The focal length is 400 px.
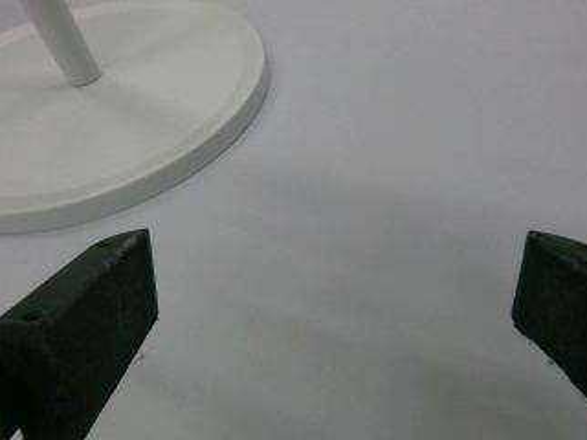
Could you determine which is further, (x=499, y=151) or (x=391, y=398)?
(x=499, y=151)

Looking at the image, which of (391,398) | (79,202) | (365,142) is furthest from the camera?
(365,142)

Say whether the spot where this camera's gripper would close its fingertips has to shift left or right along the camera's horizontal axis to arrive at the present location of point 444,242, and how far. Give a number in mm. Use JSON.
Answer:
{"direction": "right", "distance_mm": 45}

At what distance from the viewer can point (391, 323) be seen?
0.13 metres

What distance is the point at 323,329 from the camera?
0.417ft

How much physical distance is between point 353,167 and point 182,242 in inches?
3.06

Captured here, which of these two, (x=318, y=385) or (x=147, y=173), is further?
(x=147, y=173)

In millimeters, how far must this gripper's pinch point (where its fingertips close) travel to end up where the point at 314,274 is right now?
31

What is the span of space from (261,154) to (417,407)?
4.73 inches

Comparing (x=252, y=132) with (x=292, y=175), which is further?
(x=252, y=132)

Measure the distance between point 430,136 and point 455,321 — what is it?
0.09 m

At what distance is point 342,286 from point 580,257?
74 millimetres

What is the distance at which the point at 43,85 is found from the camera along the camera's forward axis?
0.22 metres

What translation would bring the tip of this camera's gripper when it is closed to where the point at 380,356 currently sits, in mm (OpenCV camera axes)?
(16, 35, 8)

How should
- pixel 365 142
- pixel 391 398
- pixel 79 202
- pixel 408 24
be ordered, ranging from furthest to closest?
pixel 408 24, pixel 365 142, pixel 79 202, pixel 391 398

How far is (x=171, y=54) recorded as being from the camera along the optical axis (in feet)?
0.76

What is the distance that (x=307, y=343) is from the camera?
4.90 inches

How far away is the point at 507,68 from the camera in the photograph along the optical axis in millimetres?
211

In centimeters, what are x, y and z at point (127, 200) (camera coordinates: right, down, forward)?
(-6.9, -0.8, 16.7)

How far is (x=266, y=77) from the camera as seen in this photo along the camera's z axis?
0.710 ft

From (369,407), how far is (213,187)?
0.11 metres

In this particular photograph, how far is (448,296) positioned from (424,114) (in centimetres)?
9.9

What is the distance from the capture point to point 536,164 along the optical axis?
166mm

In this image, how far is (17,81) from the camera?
22.8 cm

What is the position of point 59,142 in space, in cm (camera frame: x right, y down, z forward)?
(-11.0, -3.7, 18.8)

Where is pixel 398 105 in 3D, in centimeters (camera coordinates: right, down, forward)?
(5.3, -5.7, 19.8)

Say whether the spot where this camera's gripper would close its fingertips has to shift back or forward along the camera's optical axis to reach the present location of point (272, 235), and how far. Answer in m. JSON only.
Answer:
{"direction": "forward", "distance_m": 0.041}
